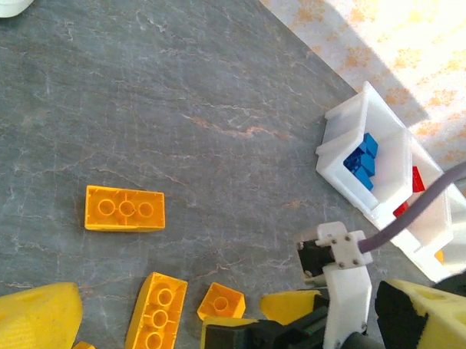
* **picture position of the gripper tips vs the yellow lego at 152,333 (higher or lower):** Higher
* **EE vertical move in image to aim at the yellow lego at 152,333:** Down
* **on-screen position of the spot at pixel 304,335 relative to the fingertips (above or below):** Below
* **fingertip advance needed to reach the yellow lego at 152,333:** 8.3 cm
